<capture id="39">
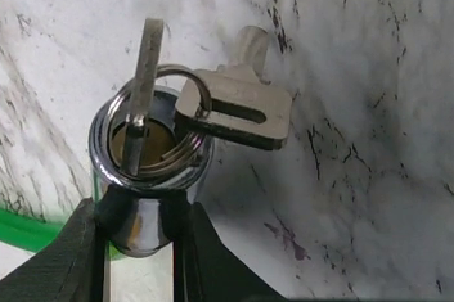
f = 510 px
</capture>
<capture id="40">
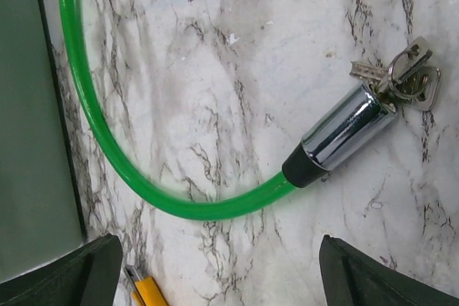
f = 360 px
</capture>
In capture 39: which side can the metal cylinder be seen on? Left
